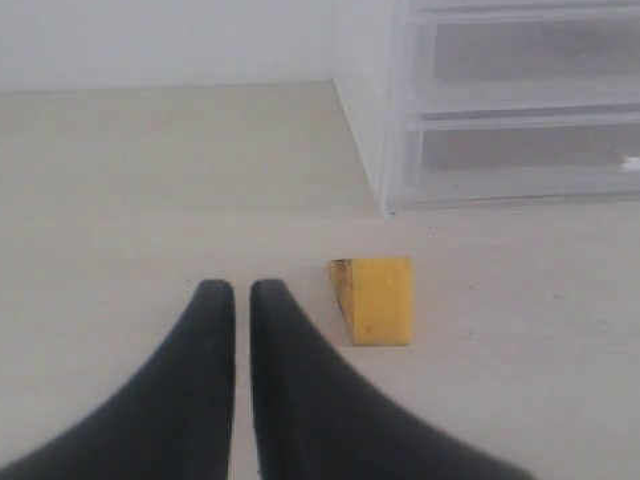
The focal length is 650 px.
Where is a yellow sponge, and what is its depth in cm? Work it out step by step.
Position in the image: (374, 288)
Opposite edges: (369, 259), (373, 345)
Span in pixels = sqrt((373 - 369)^2 + (345 - 259)^2) = 86 px
Real span: about 4.9 cm
Depth = focal length * real span / span in pixels = 650 * 4.9 / 86 = 37.0 cm
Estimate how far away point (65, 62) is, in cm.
68.1
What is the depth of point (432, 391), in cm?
34.0
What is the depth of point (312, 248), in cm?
44.7
